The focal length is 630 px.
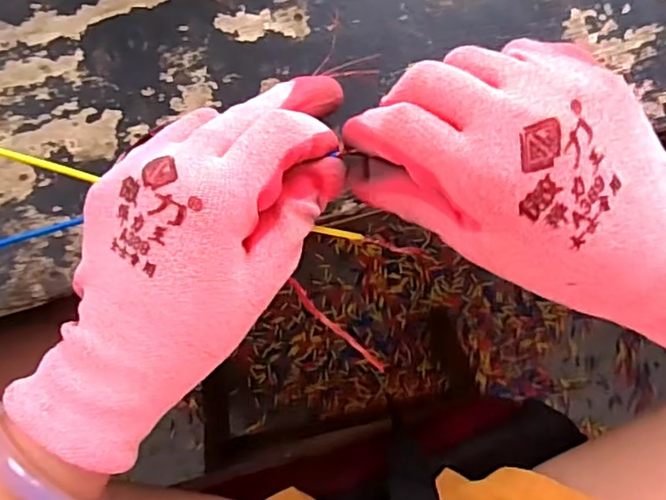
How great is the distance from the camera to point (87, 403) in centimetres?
21.4

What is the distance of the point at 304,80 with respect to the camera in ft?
0.845

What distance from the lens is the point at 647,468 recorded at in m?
0.396

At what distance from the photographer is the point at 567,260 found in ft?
0.706

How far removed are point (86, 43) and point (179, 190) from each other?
0.146 metres

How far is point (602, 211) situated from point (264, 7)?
0.190 metres

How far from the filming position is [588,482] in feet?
1.375

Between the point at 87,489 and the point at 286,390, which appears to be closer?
the point at 87,489

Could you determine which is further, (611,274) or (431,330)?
(431,330)

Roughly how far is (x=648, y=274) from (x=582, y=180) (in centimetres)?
4.2

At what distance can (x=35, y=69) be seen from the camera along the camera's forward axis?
0.999 feet

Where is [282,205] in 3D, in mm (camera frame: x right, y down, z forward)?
(-20, -17, 240)

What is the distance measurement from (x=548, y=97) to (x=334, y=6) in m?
0.142

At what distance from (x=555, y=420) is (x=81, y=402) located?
1.306 ft

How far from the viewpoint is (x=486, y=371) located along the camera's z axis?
0.868 meters

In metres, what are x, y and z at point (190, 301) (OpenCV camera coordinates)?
(-0.049, 0.017, 0.213)

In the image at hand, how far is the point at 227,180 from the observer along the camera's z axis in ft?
0.691

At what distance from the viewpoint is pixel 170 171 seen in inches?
8.42

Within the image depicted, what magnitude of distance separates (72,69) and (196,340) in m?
0.169

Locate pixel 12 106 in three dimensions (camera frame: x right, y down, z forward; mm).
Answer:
(-161, -72, 303)
